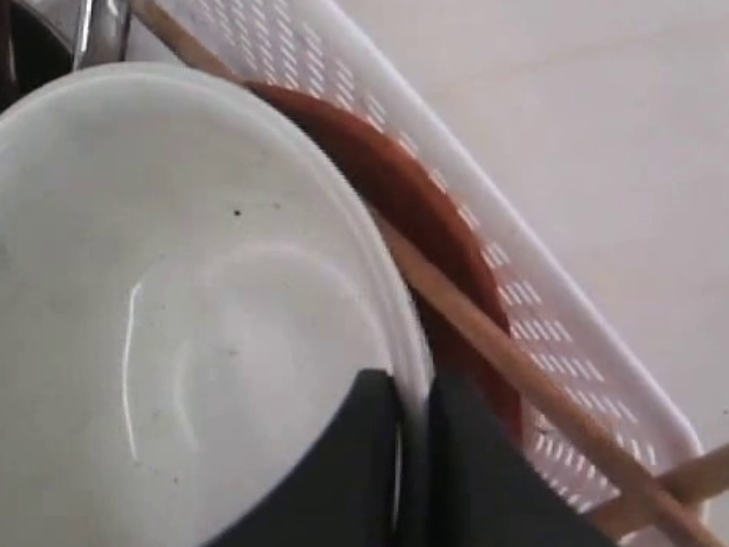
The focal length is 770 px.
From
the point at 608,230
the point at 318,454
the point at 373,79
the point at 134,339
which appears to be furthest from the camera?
the point at 608,230

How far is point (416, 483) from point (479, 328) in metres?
0.057

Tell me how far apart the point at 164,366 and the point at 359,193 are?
0.058 metres

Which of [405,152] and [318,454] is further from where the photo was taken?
[405,152]

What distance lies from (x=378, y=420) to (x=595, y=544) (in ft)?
0.111

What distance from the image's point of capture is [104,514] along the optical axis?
16.9 centimetres

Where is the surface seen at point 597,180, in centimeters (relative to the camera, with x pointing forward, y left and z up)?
(23.7, -7.2, 2.9)

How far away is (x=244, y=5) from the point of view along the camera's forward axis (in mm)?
178

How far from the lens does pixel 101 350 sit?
175mm

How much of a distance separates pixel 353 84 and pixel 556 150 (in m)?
0.098

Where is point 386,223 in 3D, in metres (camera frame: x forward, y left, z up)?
(0.171, -0.005, 0.011)

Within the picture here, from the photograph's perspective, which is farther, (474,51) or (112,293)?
(474,51)

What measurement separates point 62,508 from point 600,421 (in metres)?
0.115

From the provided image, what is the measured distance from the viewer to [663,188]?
0.775ft

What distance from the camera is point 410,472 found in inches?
4.28

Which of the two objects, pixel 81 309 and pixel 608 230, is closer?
pixel 81 309

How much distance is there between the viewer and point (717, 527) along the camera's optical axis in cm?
23.3

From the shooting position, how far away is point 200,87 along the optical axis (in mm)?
131

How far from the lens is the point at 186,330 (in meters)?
0.174

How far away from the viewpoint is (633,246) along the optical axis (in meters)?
0.236

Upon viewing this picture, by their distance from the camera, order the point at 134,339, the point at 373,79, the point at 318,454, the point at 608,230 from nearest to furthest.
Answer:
the point at 318,454
the point at 373,79
the point at 134,339
the point at 608,230

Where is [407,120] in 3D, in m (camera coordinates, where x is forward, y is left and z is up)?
(0.159, -0.009, 0.032)

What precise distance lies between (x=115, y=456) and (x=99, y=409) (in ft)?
0.035
